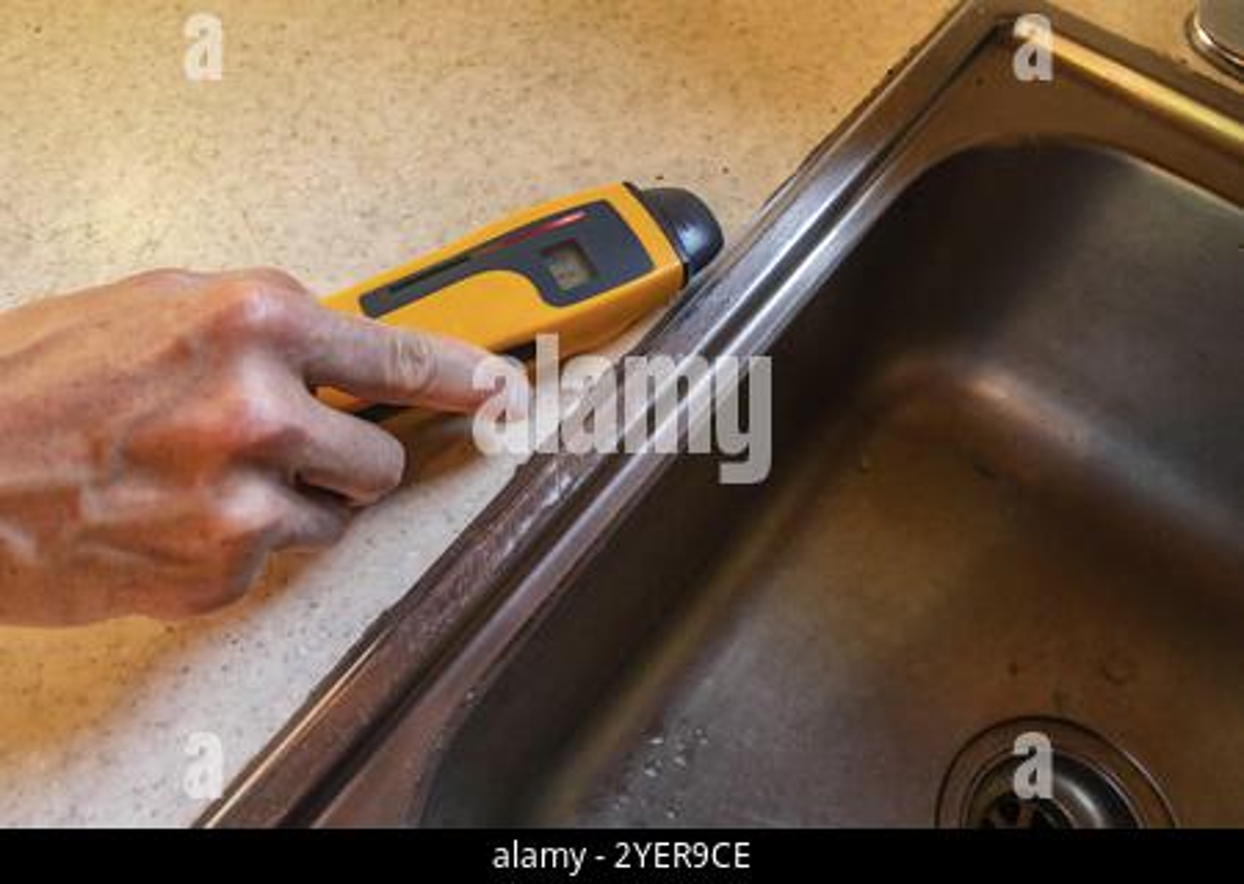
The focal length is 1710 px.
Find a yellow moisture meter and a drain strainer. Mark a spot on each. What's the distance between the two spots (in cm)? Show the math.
Yellow moisture meter: pixel (548, 272), depth ≈ 74.0 cm
Drain strainer: pixel (1071, 783), depth ≈ 80.2 cm
Gap across the image ≈ 33.6 cm
Depth gap = 80.2 − 74.0 = 6.2 cm
Total distance = √(gap across the image² + depth gap²) = √(33.6² + 6.2²) = 34.2 cm
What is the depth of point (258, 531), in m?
0.669
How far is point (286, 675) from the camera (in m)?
0.680
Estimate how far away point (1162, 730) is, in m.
0.806
